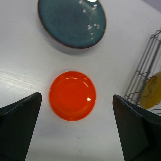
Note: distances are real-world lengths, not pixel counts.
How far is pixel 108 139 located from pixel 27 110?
395mm

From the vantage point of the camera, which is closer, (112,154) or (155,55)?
(112,154)

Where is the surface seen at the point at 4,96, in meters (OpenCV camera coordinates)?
(-0.199, 0.042, 0.345)

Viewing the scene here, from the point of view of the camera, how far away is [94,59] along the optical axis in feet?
1.500

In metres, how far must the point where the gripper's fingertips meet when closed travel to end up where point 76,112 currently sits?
0.269

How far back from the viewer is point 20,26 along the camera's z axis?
1.247 ft

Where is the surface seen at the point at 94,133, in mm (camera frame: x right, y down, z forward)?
(45, 172, 425)

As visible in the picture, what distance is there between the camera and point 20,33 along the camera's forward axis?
377mm

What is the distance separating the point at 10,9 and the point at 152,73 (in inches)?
21.99

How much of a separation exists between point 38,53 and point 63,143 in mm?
278

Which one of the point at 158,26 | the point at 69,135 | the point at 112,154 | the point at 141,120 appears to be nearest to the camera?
the point at 141,120

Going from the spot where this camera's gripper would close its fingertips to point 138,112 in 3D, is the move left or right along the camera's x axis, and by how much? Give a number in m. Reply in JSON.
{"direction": "right", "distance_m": 0.045}

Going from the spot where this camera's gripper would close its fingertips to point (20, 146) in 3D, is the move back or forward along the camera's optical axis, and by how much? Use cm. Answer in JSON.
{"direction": "back", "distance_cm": 4.6}

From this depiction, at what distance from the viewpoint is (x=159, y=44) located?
0.523 meters

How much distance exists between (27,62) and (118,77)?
1.025 ft

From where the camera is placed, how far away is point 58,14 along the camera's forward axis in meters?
0.390

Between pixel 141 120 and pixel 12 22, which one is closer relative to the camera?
pixel 141 120

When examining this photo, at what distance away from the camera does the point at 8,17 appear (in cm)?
37.0

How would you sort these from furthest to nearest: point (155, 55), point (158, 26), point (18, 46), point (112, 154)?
point (158, 26) > point (155, 55) > point (112, 154) > point (18, 46)

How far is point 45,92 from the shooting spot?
1.258 feet

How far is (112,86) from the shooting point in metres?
0.471

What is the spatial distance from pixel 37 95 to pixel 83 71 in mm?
301

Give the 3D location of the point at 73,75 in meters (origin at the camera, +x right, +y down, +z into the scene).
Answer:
(-0.021, -0.016, 0.411)

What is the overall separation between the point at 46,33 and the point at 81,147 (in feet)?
1.209

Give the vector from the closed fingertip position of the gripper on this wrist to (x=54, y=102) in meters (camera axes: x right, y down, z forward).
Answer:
(-0.071, 0.045, 0.233)

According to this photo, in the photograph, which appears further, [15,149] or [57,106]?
[57,106]

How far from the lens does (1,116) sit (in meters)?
0.082
